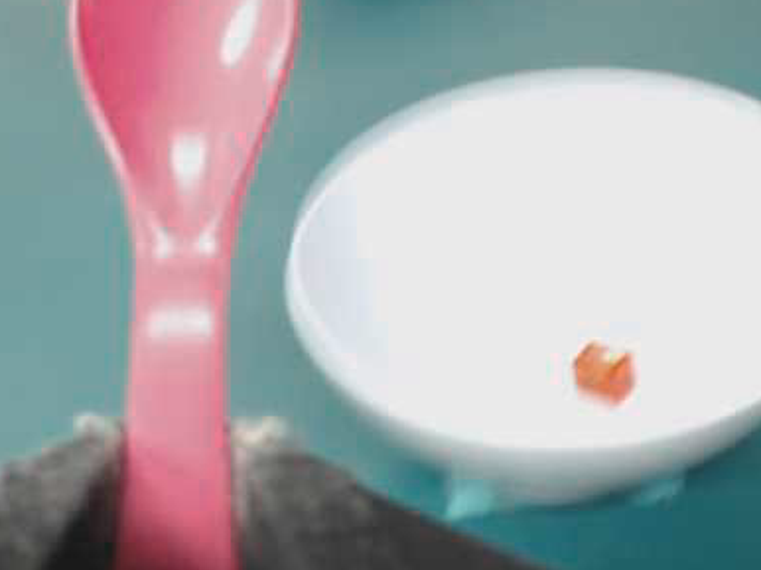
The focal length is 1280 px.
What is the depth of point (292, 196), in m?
0.516
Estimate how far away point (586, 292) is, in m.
0.417
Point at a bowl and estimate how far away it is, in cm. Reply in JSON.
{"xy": [456, 247], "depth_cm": 42.7}
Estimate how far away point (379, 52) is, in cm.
58.6
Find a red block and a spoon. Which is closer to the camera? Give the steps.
Red block: pixel (604, 371), depth ≈ 38.3 cm
Spoon: pixel (182, 208), depth ≈ 17.6 cm
Comparison: 17.6 < 38.3
Closer to the camera: spoon
